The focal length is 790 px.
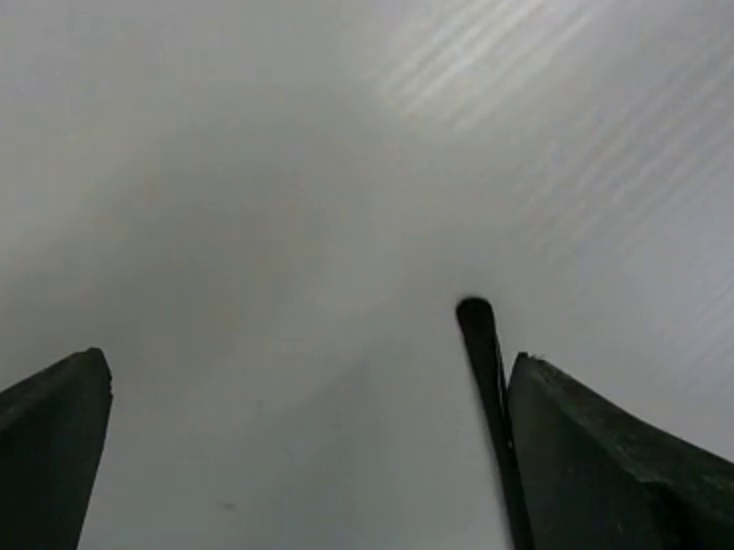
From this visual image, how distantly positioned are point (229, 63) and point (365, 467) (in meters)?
0.124

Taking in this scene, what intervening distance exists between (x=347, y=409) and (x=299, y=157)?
0.075m

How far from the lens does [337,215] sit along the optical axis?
22.2cm

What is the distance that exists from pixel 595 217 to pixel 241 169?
3.98 inches

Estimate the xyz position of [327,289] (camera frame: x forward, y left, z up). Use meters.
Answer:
(0.226, 0.012, -0.004)

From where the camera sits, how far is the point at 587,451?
0.104 meters

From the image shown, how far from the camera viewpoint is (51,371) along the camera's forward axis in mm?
131

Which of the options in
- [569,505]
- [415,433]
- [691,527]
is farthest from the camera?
[415,433]

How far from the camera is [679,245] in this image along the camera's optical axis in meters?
0.227

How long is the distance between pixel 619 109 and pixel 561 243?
4.0 centimetres

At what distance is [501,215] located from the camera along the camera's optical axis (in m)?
0.224

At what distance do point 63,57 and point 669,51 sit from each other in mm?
167

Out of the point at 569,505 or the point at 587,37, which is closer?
the point at 569,505

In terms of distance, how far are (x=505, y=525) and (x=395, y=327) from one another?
0.071 meters

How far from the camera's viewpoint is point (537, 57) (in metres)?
0.216

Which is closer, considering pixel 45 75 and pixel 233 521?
pixel 45 75

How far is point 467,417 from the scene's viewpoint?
0.768 feet

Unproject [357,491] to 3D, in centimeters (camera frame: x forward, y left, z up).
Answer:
(23.7, 0.3, -6.5)

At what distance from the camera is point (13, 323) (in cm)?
22.5

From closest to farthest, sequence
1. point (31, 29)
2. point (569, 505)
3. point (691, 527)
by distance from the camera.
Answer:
point (691, 527), point (569, 505), point (31, 29)

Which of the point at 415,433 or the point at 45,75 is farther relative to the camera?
the point at 415,433

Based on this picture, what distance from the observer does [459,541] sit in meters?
0.241

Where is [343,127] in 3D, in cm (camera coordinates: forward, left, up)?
(21.8, 0.7, 4.1)
